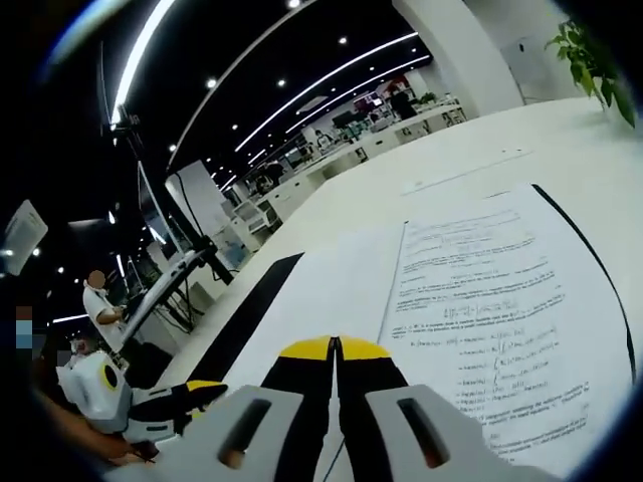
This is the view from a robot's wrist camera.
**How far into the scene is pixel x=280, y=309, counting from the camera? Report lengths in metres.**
0.267

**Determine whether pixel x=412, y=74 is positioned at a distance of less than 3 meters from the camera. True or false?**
False

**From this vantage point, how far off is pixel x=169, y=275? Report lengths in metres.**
0.336

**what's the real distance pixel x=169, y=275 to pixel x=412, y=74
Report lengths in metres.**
7.005

